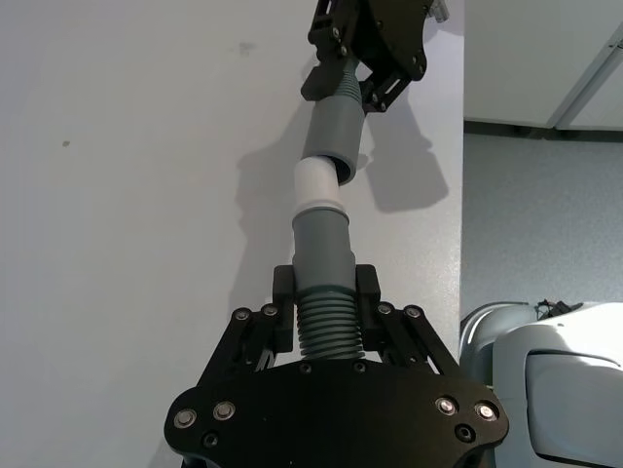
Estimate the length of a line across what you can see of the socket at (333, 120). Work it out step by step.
Physical size ≈ 2.9 cm
Endpoints: (311, 115), (362, 127)
Size in the image = √((362 - 311)² + (127 - 115)²) = 52 px
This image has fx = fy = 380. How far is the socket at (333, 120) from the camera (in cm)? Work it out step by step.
Distance from the camera = focal length × physical size / size in the image = 380 × 2.9 / 52 = 21.2 cm
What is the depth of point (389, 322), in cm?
15.0
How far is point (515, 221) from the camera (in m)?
1.105
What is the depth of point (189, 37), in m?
0.366
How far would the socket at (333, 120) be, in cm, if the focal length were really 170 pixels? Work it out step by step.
Distance from the camera = focal length × physical size / size in the image = 170 × 2.9 / 52 = 9.5 cm
